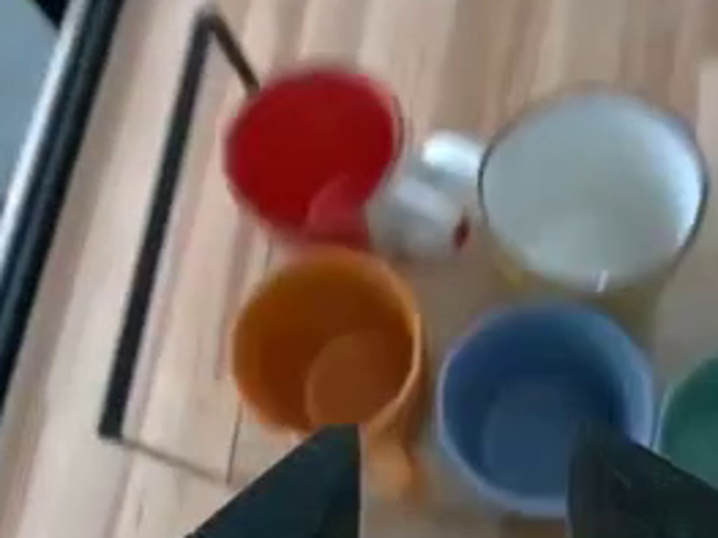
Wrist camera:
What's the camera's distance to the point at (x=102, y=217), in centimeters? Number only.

60

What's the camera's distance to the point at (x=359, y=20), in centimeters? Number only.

62

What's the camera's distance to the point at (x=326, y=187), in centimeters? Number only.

45

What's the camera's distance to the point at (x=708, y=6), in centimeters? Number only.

57

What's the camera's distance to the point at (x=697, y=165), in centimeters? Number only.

36

